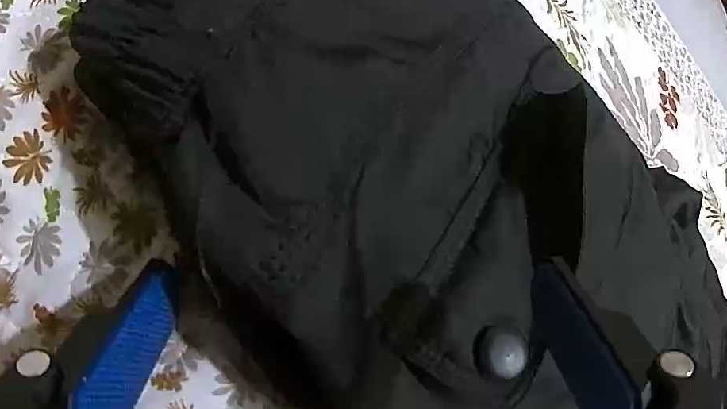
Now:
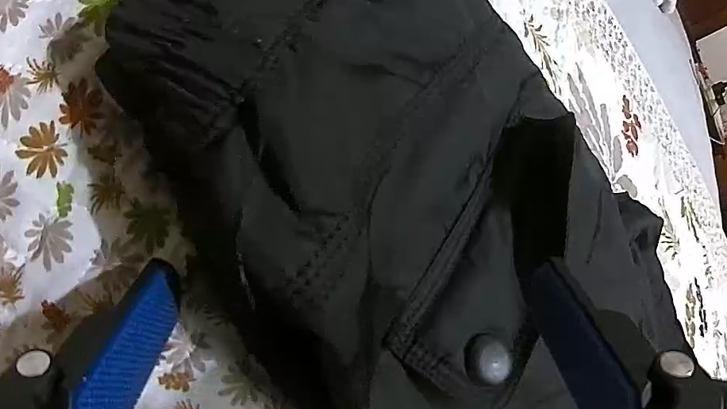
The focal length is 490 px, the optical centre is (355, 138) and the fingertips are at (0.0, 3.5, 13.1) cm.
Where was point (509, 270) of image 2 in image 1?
[523, 257]
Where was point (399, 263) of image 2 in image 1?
[397, 252]
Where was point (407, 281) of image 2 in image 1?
[406, 272]
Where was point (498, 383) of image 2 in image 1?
[512, 378]
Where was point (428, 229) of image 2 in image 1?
[430, 216]
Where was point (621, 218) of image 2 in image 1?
[656, 195]
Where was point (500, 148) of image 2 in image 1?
[508, 128]
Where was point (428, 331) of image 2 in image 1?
[432, 325]
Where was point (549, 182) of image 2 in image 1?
[558, 162]
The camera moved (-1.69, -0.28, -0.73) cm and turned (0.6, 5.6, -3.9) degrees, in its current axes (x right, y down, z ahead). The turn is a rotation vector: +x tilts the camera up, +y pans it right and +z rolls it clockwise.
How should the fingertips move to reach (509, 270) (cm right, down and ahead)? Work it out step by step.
Same point in image 1: (523, 257)
Lens distortion: small
With the camera's turn undone = (523, 257) rotated by (-0.6, -5.6, 3.9) degrees = (463, 268)
Disparity in x = 463 - 509 = -46 px
Pixels from centre = 463 - 355 = 108 px
Depth = (focal length * move right - pixels from centre * move ahead) / disparity = (490 * (-1.69) - 108 * (-0.73)) / (-46) = (-828.1 - (-78.84)) / (-46) = -749.26 / (-46) = 16.3 cm
Right of the camera ≈ 5.5 cm
Down from the camera ≈ 4.7 cm
Offset = (right, down, depth) - fingertips = (5.5, 4.7, 16.3) - (0.0, 3.5, 13.1) = (5.5, 1.2, 3.2) cm
Between the fingers? no
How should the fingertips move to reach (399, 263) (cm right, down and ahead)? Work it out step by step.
Same point in image 1: (397, 252)
Lens distortion: small
With the camera's turn undone = (397, 252) rotated by (-0.6, -5.6, 3.9) degrees = (341, 258)
Disparity in x = 341 - 399 = -58 px
Pixels from centre = 341 - 355 = -14 px
Depth = (focal length * move right - pixels from centre * move ahead) / disparity = (490 * (-1.69) - (-14) * (-0.73)) / (-58) = (-828.1 - 10.22) / (-58) = -838.32 / (-58) = 14.5 cm
Right of the camera = (x - centre x) * depth / focal length = (399 - 355) * 14.5 / 490 = 1.3 cm
Down from the camera = (y - centre y) * depth / focal length = (263 - 138) * 14.5 / 490 = 3.7 cm
Offset = (right, down, depth) - fingertips = (1.3, 3.7, 14.5) - (0.0, 3.5, 13.1) = (1.3, 0.2, 1.4) cm
Between the fingers? maybe
